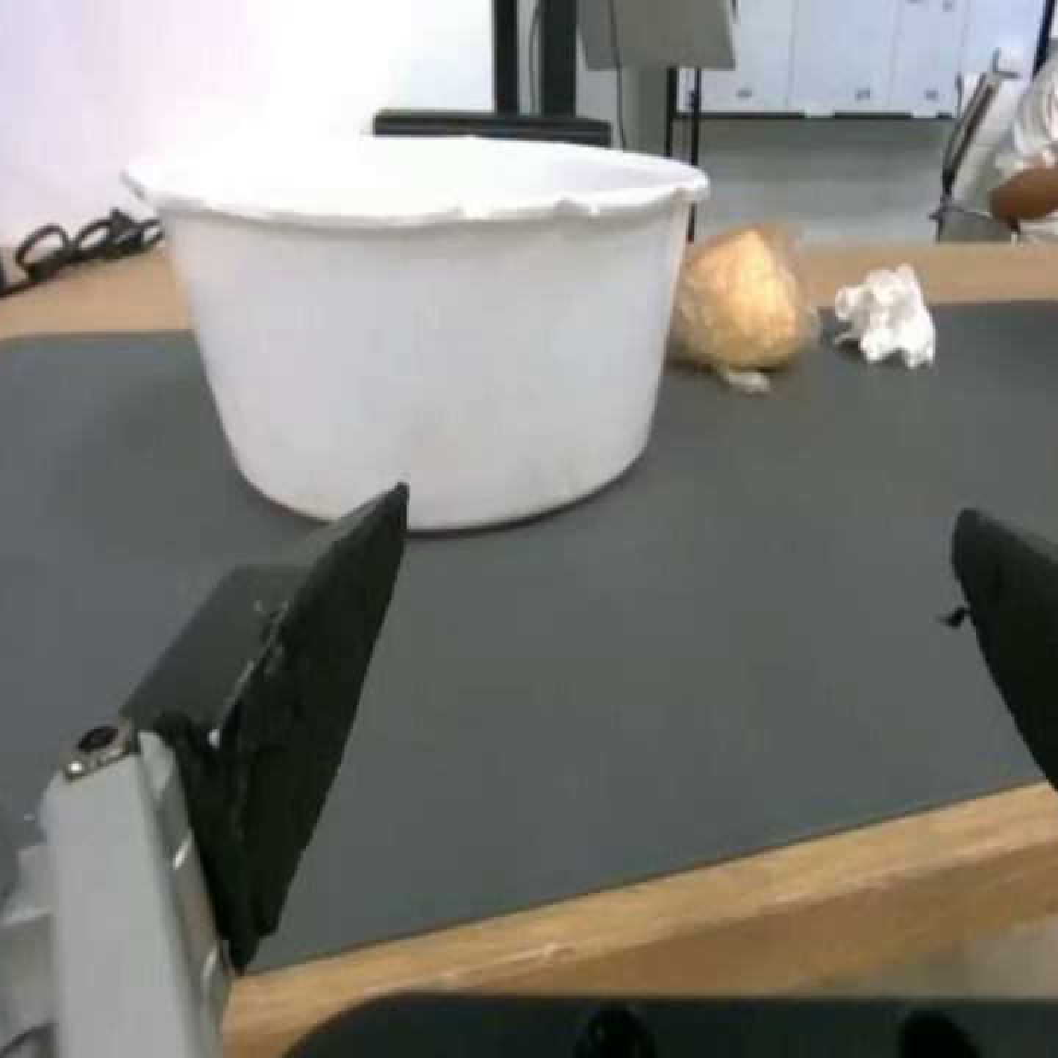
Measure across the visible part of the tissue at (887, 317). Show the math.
Real size ≈ 5.8 cm
Endpoints: (838, 317), (932, 317)
Size in pixels = 932 - 838 = 94 px
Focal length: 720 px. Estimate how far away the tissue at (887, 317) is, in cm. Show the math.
Depth = focal length * real size / size in pixels = 720 * 5.8 / 94 = 44.4 cm
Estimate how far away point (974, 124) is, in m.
2.11
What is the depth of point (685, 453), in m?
0.33
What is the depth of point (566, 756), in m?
0.18
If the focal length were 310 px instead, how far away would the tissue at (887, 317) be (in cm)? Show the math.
Depth = focal length * real size / size in pixels = 310 * 5.8 / 94 = 19.1 cm
